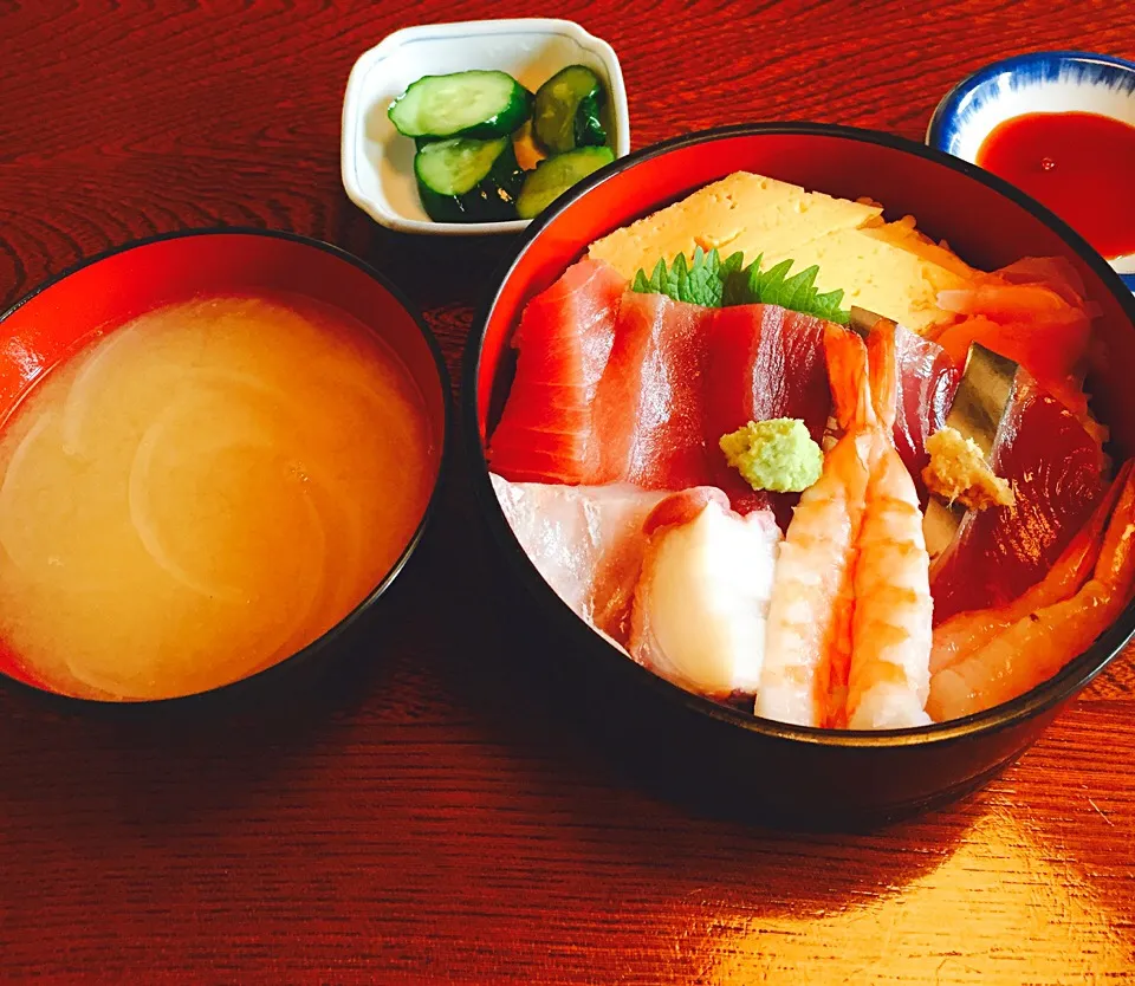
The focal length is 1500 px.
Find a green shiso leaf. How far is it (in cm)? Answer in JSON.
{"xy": [740, 285], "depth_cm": 37.6}
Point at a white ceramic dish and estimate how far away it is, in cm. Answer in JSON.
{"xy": [441, 56], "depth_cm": 44.4}
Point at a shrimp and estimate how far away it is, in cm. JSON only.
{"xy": [851, 568], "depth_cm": 33.1}
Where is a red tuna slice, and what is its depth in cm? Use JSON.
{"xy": [1037, 512], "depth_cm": 34.7}
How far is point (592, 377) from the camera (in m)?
0.363
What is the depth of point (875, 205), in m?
0.390
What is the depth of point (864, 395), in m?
0.347
